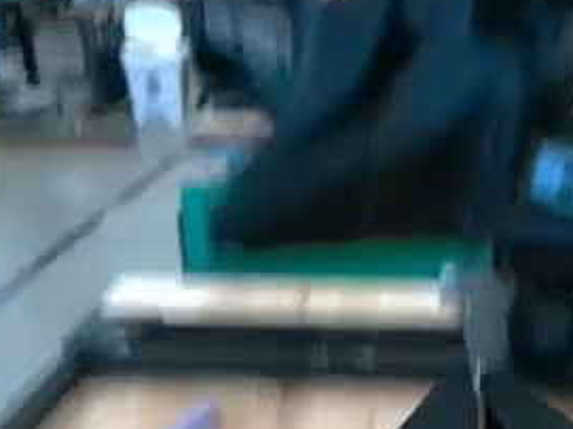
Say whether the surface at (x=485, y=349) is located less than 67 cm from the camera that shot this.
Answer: Yes.
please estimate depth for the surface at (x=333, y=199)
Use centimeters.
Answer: Roughly 15.9 cm from the viewpoint.
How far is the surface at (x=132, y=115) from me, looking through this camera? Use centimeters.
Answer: Approximately 559.9 cm.
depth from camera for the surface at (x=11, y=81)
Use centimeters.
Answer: It's about 567.5 cm away.
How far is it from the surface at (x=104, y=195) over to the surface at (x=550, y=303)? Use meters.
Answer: About 3.835 m apart.
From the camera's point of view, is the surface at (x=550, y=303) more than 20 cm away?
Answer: Yes.
